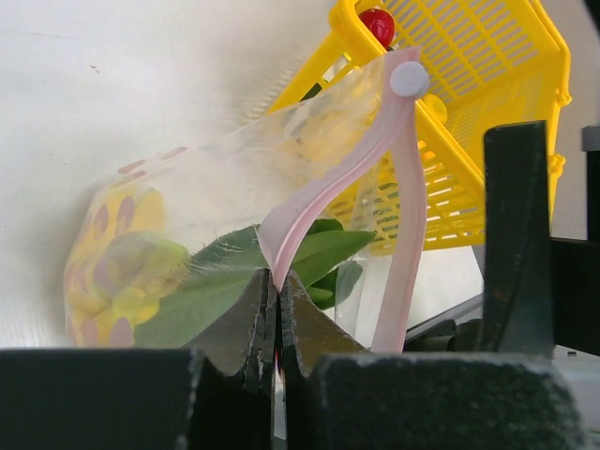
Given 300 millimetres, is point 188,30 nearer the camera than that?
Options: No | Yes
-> No
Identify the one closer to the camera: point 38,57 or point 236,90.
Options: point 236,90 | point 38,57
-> point 38,57
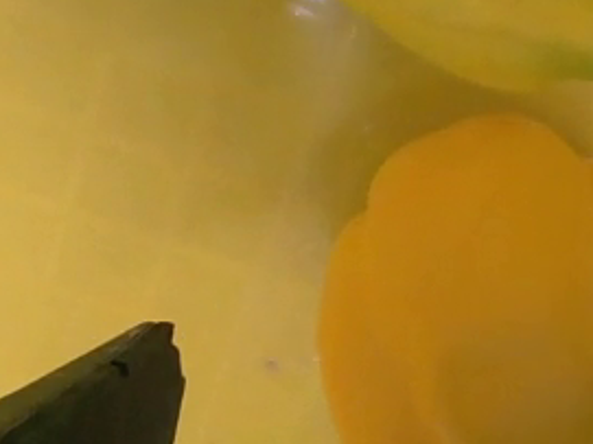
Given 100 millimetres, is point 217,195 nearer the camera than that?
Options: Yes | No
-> No
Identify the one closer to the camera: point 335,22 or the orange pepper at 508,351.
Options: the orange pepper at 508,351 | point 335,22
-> the orange pepper at 508,351
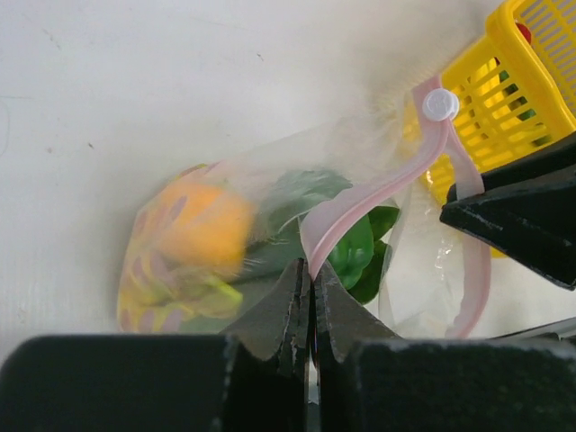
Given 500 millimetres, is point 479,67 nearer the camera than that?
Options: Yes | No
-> Yes
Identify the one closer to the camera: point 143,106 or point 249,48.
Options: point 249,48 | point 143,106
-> point 143,106
